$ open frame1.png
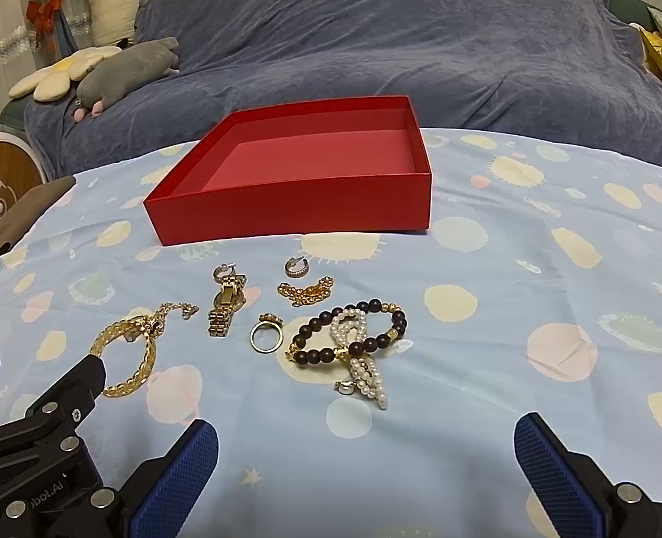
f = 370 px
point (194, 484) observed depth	3.4 inches
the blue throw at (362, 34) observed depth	41.0 inches
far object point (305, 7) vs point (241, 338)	Point (305, 7)
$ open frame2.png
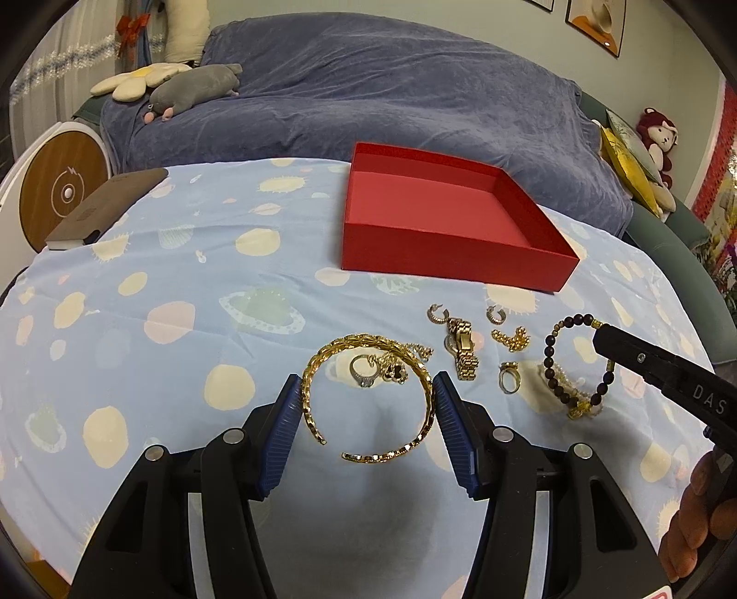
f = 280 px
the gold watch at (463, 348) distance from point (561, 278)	6.1 inches
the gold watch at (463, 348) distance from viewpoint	7.9 inches
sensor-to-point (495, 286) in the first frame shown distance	9.2 inches
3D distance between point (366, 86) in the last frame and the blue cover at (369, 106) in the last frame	8.9 inches
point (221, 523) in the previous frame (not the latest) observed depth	5.3 inches
